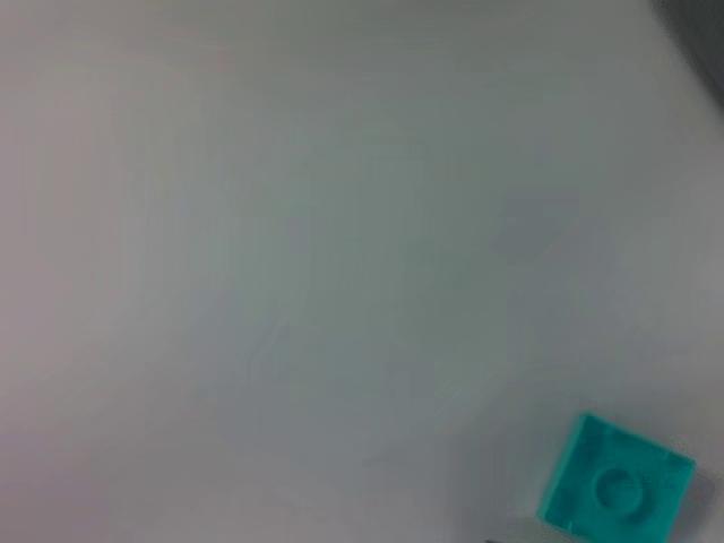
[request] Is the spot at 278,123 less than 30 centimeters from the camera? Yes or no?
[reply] Yes
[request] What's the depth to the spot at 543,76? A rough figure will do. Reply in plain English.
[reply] It's roughly 22 centimeters from the lens.
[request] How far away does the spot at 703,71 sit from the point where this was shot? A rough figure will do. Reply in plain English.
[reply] 21 centimeters.
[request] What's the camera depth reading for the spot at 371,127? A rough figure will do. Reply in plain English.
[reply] Estimated at 22 centimeters.
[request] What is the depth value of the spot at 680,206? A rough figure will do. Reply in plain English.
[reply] Roughly 21 centimeters.
